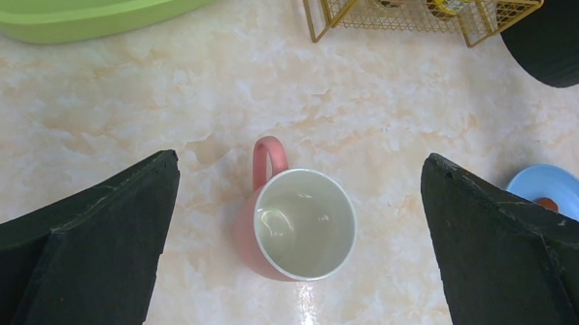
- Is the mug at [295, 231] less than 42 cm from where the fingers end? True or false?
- True.
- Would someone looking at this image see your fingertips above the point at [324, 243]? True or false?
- True.
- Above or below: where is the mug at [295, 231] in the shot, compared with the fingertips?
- Below.
